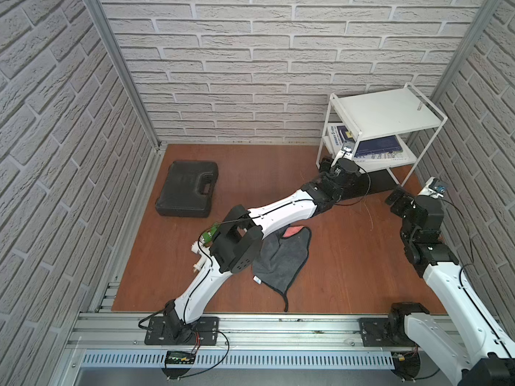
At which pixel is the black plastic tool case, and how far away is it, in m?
(174, 190), 1.002 m
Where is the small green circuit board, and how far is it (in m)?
(172, 357), 0.734 m
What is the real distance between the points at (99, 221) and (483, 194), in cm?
122.6
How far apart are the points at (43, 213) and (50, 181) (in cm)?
7.9
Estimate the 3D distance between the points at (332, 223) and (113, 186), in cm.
80.0
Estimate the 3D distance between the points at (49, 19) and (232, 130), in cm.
70.3
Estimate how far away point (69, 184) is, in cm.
72.4
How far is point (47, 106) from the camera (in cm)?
64.6
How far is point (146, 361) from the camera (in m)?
0.712
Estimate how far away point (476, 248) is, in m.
0.863
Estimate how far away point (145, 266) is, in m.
0.885
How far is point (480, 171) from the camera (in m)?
0.839
